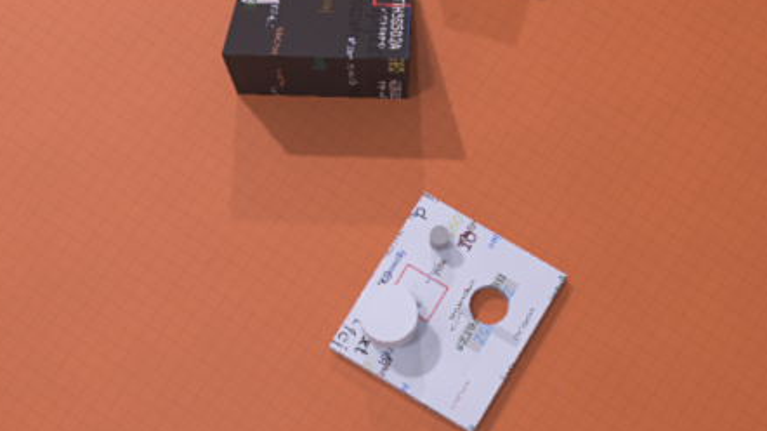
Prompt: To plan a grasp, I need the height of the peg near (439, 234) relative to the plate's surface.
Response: 0.6 inches

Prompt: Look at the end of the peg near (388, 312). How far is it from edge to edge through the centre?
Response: 1.2 inches

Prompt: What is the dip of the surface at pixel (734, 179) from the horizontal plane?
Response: 0°

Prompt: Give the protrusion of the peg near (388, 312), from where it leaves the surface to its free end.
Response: 0.9 inches

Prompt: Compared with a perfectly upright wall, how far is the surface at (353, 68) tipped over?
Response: 0°

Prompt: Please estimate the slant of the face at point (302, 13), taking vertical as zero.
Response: 51°

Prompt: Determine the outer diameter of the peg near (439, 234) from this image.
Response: 0.4 inches

